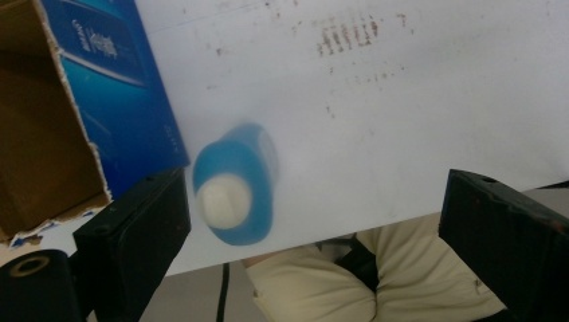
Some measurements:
Would a ruler show the white cap located at (224, 197) as wider than 1.4 cm?
(a) No
(b) Yes
b
What's the camera's distance to the white cap located at (224, 197)?
(a) 28 cm
(b) 6 cm
(c) 10 cm
(d) 17 cm
d
Compute the norm of the vector from the box located at (89, 136) to the white cap located at (224, 197).
(a) 11 cm
(b) 21 cm
a
